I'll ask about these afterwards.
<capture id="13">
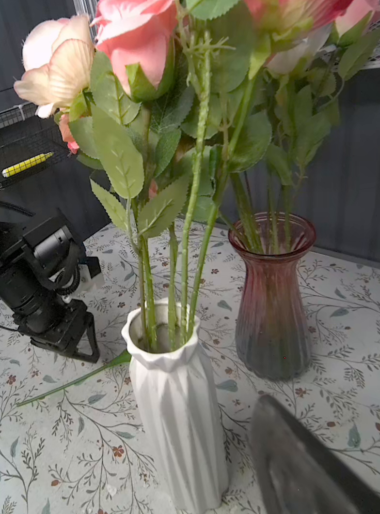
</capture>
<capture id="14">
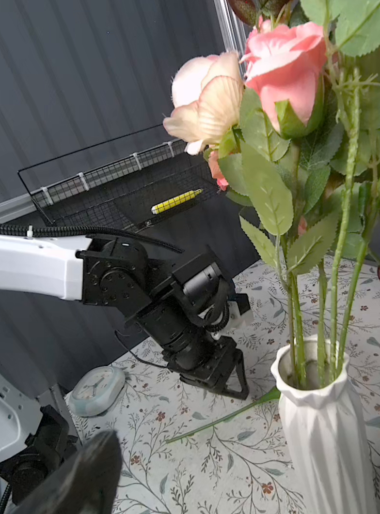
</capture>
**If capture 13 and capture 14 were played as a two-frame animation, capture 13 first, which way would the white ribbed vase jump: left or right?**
right

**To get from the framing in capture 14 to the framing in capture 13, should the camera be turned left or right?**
right

